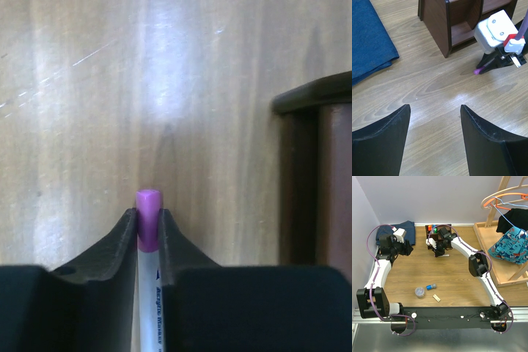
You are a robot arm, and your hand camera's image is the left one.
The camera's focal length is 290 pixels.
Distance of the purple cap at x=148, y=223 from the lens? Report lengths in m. 0.140 m
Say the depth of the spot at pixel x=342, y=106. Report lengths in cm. 10.4 cm
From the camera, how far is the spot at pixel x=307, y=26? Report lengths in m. 0.145 m
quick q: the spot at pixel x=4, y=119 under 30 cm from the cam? yes
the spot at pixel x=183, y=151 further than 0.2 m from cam no
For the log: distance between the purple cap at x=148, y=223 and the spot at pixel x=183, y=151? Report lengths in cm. 4.1 cm
